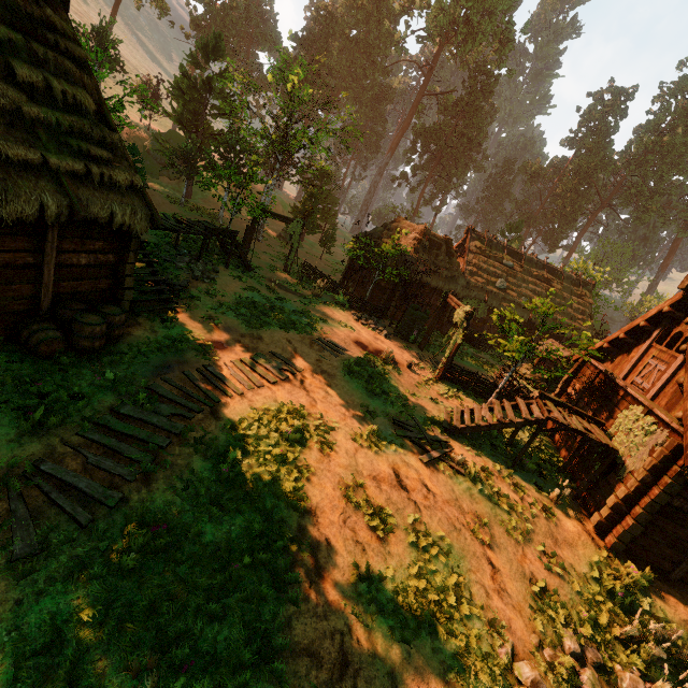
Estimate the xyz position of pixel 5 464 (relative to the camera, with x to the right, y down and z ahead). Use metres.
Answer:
(-5.40, 1.93, 5.49)

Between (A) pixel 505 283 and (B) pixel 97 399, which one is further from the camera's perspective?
(A) pixel 505 283

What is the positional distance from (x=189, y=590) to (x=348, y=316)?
16282mm

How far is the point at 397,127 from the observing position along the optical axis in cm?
7006

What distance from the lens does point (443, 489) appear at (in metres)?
9.41

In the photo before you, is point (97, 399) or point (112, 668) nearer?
point (112, 668)

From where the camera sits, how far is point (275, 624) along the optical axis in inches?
205

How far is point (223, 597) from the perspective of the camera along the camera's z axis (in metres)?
5.21

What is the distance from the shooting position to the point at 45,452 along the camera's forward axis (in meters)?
5.93

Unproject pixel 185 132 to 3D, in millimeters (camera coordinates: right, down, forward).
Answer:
(-14563, -19401, 31594)

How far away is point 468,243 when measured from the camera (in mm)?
28234

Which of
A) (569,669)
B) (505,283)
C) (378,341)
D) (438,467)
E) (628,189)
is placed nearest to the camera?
(569,669)

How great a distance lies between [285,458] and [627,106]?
2919 inches

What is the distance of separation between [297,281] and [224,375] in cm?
1451

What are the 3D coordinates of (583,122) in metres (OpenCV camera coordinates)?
(37.68, -34.97, 54.19)

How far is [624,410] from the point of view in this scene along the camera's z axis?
11617 mm

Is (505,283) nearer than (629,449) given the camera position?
No

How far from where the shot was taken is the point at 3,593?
13.7 ft

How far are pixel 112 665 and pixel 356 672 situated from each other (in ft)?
10.9

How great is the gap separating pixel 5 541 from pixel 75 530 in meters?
0.75

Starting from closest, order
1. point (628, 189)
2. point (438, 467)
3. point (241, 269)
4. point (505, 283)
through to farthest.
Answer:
point (438, 467), point (241, 269), point (505, 283), point (628, 189)

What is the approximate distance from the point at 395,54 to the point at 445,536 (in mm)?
92777

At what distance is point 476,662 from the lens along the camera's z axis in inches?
238
